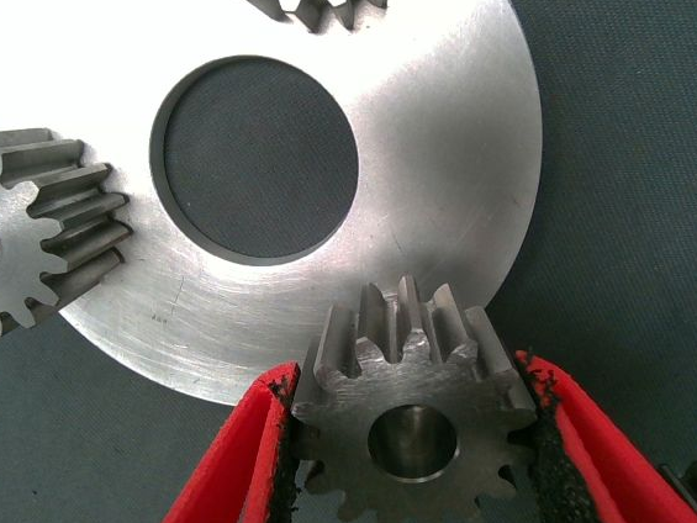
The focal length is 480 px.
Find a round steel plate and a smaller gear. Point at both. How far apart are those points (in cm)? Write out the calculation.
Round steel plate: pixel (455, 140), depth ≈ 11.1 cm
Smaller gear: pixel (415, 437), depth ≈ 8.4 cm
Gap in the image plane ≈ 6.0 cm
Depth gap = 11.1 - 8.4 = 2.7 cm
Total distance = √(gap in the image plane² + depth gap²) = √(6.0² + 2.7²) = 6.6 cm
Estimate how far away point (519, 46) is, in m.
0.105
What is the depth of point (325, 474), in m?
0.081
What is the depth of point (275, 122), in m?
0.116
